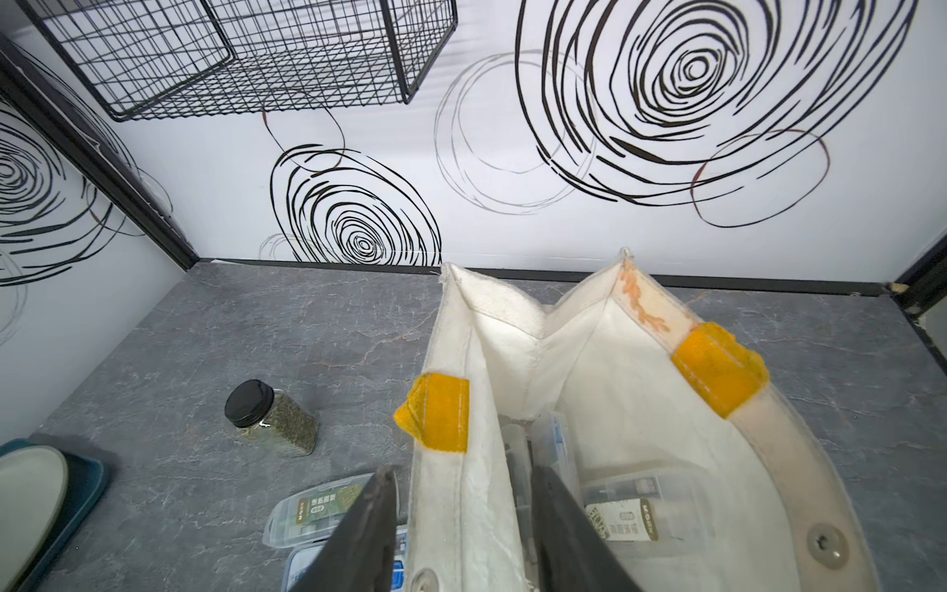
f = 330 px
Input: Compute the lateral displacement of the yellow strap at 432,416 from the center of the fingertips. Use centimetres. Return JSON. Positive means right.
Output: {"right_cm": -1.8}
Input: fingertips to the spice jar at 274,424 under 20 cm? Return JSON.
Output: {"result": false}
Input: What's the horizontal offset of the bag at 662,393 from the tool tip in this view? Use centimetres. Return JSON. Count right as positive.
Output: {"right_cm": 13.4}
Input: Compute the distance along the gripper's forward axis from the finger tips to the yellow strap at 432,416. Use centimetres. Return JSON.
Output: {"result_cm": 7.2}
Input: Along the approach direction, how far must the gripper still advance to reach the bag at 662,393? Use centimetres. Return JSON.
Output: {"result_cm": 11.1}
